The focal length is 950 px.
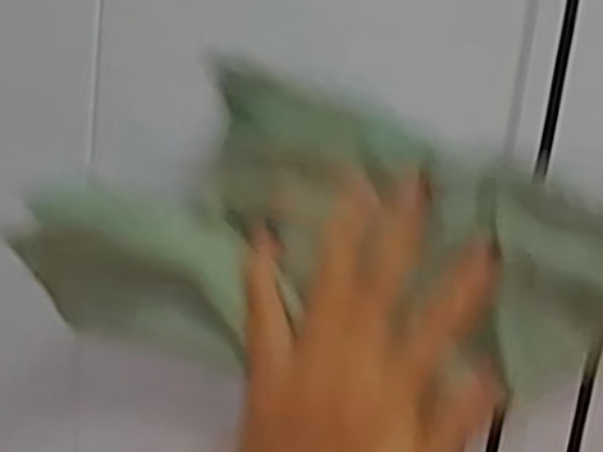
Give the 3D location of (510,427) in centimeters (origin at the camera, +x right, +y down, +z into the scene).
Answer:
(9.2, 8.9, 41.4)

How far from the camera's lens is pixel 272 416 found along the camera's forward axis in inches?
16.37

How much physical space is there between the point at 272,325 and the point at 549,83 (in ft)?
0.53

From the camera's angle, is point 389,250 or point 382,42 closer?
point 389,250

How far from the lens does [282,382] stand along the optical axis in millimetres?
419

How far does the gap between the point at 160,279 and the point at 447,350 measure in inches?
5.10

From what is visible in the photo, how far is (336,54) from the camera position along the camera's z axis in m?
0.51

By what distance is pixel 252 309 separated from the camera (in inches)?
16.93

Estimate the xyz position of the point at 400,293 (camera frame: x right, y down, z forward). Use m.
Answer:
(0.042, 0.029, 0.401)

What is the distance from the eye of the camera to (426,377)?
398mm

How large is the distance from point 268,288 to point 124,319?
0.224 ft

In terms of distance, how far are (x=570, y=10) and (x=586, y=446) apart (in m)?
0.18

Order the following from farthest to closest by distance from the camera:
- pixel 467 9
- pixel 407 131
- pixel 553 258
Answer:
pixel 467 9
pixel 407 131
pixel 553 258

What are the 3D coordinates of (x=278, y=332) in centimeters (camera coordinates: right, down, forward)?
(-1.0, 4.7, 42.7)

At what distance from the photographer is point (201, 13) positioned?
49.6cm

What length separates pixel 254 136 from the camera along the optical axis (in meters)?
0.42

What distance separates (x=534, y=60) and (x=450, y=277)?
0.10 m

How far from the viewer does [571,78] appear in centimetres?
37.7

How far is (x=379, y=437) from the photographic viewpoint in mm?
391

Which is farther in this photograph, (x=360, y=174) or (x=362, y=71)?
(x=362, y=71)

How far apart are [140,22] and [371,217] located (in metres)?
0.17

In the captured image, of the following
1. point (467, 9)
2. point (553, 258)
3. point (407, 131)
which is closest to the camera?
point (553, 258)

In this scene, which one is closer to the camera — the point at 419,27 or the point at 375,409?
the point at 375,409
